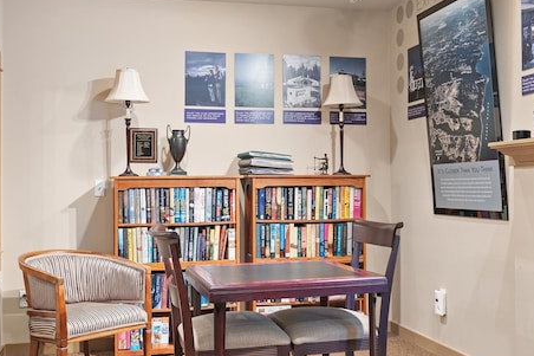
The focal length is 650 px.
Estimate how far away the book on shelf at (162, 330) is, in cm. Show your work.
Edges: (162, 316), (161, 347)
Real span ≈ 22.1 cm
Span in the image = sqrt((162 - 161)^2 + (347 - 316)^2) = 31 px
Depth = focal length * real span / span in the image = 650 * 22.1 / 31 = 463.4 cm
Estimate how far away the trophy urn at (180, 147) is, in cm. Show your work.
Edges: (178, 129), (178, 175)
Real span ≈ 33.7 cm
Span in the image = 175 - 129 = 46 px
Depth = focal length * real span / span in the image = 650 * 33.7 / 46 = 476.2 cm
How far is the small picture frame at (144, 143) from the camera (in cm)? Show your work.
Edges: (144, 127), (144, 163)
Real span ≈ 26.5 cm
Span in the image = 163 - 127 = 36 px
Depth = focal length * real span / span in the image = 650 * 26.5 / 36 = 478.5 cm
